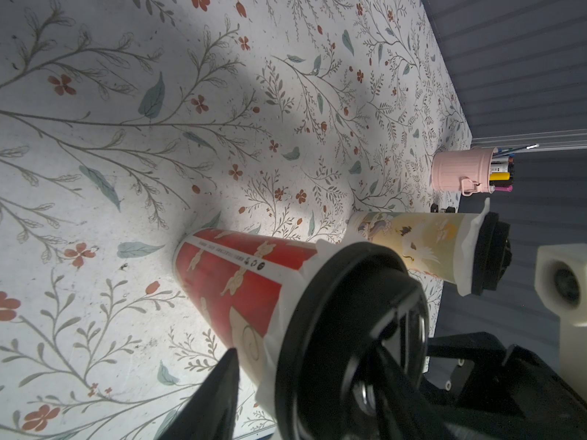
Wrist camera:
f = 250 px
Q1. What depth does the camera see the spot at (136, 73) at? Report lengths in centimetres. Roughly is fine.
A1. 19 centimetres

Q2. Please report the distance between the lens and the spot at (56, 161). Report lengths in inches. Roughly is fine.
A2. 6 inches

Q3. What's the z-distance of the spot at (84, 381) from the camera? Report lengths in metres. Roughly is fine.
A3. 0.19 metres

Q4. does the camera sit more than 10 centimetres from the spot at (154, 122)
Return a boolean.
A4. true

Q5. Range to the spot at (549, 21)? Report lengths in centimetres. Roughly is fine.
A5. 43 centimetres

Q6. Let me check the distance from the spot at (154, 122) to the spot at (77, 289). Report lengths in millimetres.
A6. 126 millimetres

